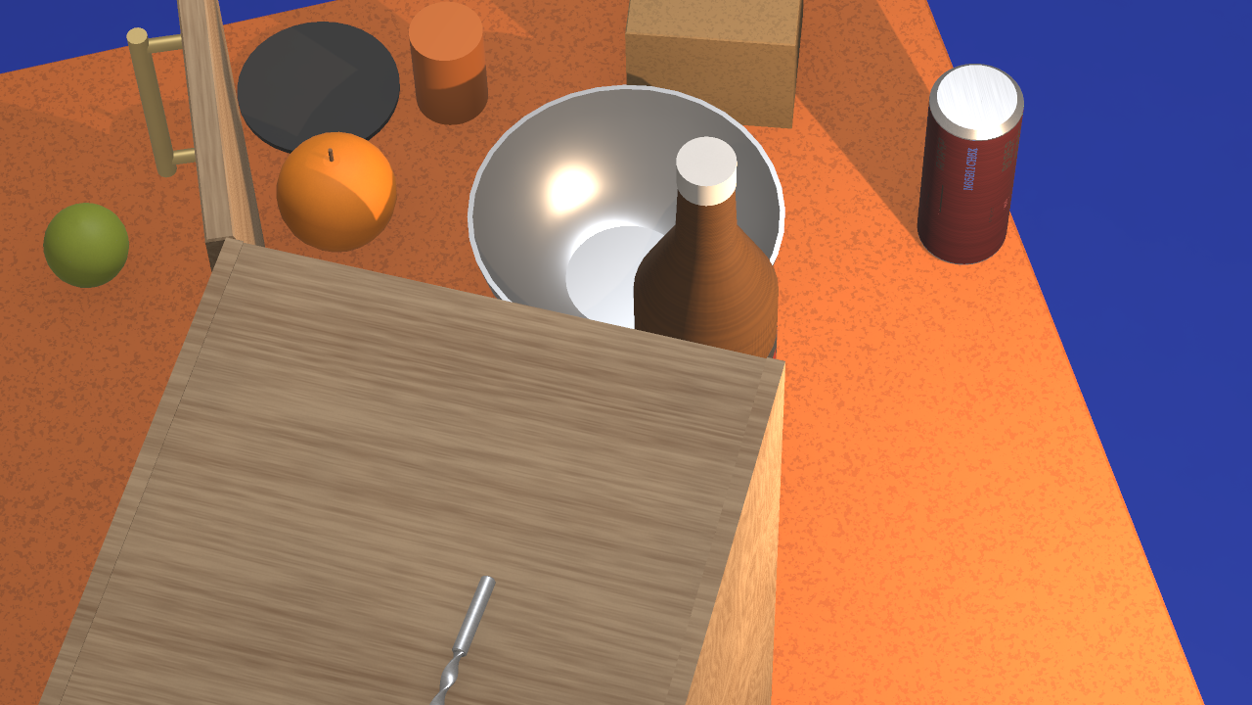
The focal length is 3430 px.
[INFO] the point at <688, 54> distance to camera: 2.02m
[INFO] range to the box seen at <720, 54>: 2.02m
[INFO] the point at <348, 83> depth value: 2.09m
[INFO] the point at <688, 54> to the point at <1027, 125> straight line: 1.15m
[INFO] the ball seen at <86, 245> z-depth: 1.99m
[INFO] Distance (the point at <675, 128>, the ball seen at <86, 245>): 0.35m
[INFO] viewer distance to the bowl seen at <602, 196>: 2.04m
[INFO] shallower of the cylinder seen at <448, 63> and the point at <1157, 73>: the cylinder seen at <448, 63>
